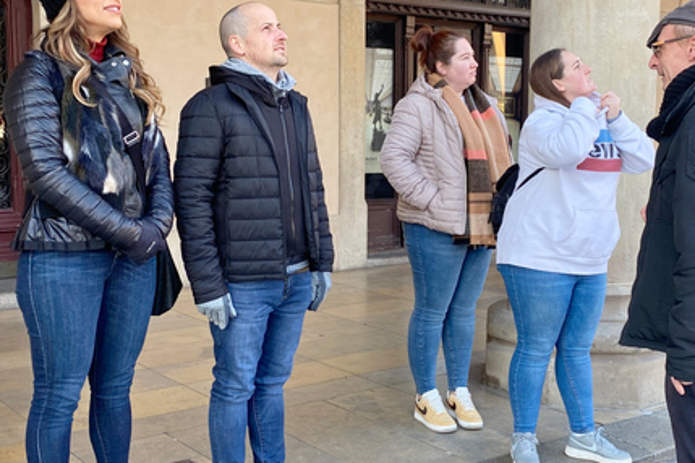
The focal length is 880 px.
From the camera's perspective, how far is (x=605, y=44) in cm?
447

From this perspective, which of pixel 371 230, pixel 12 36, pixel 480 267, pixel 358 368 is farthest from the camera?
pixel 371 230

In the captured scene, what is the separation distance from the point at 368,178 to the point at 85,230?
23.6ft

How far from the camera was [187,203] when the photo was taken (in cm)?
300

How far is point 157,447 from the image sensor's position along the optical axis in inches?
164

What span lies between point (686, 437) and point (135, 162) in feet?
6.27

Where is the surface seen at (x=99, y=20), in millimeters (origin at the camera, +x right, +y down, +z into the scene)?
(-761, -653, 2741)

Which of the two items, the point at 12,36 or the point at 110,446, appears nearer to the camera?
the point at 110,446

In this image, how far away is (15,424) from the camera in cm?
448

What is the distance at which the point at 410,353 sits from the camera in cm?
439

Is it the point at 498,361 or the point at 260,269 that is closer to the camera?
the point at 260,269

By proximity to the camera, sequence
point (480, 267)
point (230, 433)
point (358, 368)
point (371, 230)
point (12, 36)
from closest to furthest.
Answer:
point (230, 433) → point (480, 267) → point (358, 368) → point (12, 36) → point (371, 230)

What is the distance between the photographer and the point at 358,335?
20.8 feet

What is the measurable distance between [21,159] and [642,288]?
191cm

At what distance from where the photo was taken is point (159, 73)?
784 centimetres

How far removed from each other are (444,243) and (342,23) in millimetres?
5159

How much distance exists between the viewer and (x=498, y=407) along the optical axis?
4649 millimetres

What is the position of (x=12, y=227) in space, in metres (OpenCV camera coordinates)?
(-2.80, -0.04, 7.58)

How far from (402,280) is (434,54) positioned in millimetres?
4612

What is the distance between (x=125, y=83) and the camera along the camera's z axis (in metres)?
2.83

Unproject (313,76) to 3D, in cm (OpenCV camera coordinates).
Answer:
(-33, -153, 870)

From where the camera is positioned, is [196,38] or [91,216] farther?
[196,38]

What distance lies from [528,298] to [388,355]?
7.36 ft
